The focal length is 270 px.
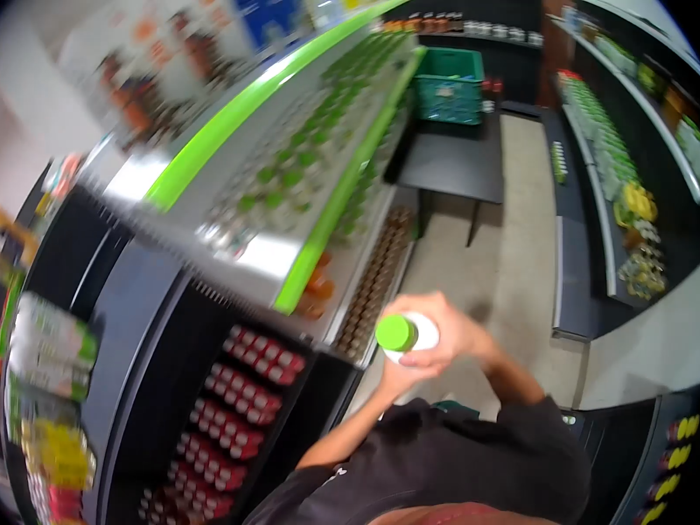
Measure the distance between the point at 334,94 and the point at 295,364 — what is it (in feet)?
3.26

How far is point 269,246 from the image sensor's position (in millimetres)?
1053

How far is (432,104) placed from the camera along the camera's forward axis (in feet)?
4.30

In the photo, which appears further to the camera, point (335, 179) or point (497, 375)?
point (335, 179)

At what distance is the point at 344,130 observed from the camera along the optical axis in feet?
2.72

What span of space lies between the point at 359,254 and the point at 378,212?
23.3 cm

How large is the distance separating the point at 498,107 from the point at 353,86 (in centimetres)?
116.4

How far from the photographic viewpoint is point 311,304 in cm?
92.5

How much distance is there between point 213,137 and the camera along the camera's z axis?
1.131ft

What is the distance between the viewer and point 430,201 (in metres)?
1.88

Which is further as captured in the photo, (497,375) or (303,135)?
(303,135)

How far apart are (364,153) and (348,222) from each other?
1.016 ft

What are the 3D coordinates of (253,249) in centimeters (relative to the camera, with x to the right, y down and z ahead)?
(-39.0, -5.4, 104.5)

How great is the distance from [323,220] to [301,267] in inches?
6.02

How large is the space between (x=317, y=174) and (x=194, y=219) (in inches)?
15.17

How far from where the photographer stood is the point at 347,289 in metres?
1.07

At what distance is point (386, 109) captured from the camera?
944 mm

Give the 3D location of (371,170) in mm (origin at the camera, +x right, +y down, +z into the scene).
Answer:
(100, -427, 1205)

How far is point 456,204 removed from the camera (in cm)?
182.9

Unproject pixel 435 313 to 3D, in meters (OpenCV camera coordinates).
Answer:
(0.106, 0.062, 0.318)
